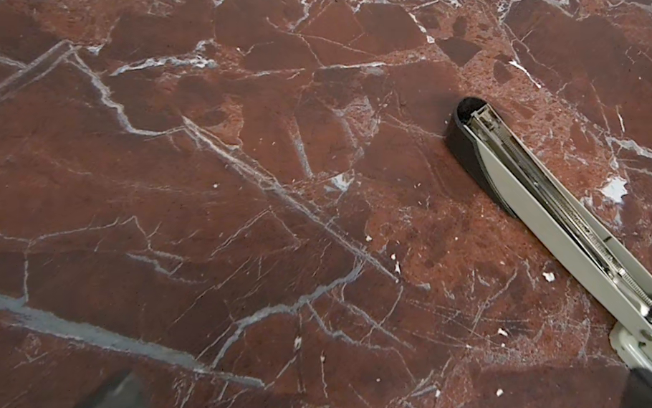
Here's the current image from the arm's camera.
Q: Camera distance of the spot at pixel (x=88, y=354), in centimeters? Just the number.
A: 22.9
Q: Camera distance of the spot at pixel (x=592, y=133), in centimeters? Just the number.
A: 30.1
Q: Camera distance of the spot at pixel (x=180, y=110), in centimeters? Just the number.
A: 27.4
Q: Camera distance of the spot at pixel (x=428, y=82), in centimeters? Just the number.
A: 30.1
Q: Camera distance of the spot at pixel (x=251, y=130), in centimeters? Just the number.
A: 27.4
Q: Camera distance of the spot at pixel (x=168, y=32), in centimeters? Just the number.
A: 29.2
